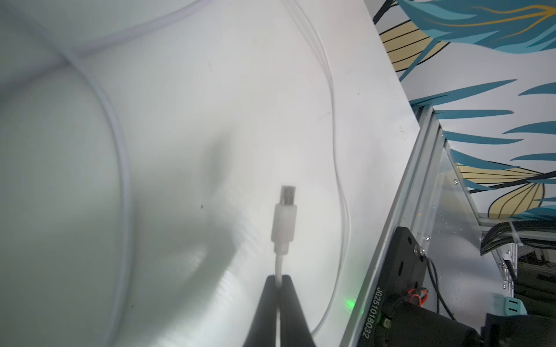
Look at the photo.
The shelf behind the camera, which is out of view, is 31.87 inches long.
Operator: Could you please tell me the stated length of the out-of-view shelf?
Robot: 31.87 inches
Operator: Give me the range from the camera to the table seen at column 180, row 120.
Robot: 11.2 cm
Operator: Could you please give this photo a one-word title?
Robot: Cable
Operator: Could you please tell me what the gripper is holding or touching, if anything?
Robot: A thin white cable, near its connector
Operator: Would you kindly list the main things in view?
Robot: White cables, connector, white surface, gripper tips, metal frame, leaf-patterned backdrop
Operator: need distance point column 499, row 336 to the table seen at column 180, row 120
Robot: 25.5 cm
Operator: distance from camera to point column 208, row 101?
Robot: 12.2 cm
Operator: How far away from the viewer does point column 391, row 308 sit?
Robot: 18.5 cm
